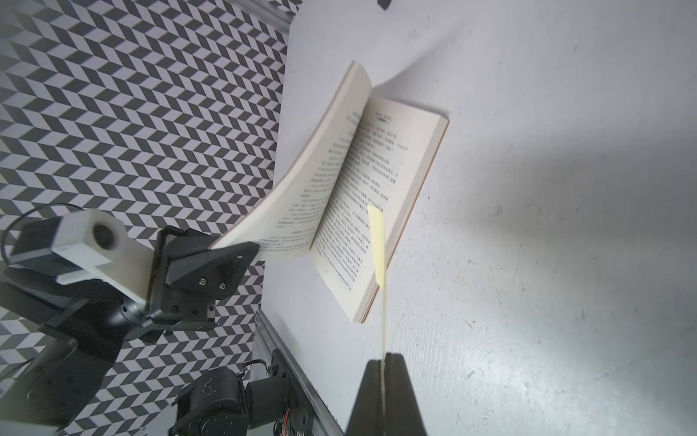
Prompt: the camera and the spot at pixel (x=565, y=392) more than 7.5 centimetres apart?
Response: yes

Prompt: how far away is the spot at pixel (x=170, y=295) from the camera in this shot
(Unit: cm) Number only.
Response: 21.3

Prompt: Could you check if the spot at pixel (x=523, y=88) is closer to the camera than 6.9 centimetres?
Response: no

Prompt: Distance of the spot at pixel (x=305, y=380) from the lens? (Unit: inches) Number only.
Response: 14.1

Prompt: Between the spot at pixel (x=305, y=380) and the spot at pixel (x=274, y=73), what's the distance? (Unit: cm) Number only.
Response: 67.0

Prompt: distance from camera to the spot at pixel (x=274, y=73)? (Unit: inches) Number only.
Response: 25.5

